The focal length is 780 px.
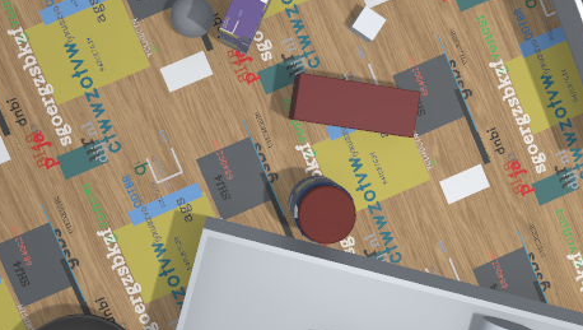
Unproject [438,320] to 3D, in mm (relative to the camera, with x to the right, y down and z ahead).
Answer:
(205, 216, 1094)

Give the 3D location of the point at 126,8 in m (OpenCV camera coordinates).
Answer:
(-0.221, -0.210, 1.038)

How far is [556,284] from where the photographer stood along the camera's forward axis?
3.632ft

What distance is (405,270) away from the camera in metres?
1.051

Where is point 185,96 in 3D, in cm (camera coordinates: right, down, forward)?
(-14.4, -9.3, 105.1)

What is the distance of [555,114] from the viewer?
1091mm

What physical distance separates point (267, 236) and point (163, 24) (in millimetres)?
316

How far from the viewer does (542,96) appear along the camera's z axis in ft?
3.571

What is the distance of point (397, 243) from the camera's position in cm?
108.6

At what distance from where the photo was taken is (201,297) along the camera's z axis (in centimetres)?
106.8

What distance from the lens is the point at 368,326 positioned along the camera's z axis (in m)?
1.088

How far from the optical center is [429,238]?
3.573ft

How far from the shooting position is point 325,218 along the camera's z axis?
0.943m
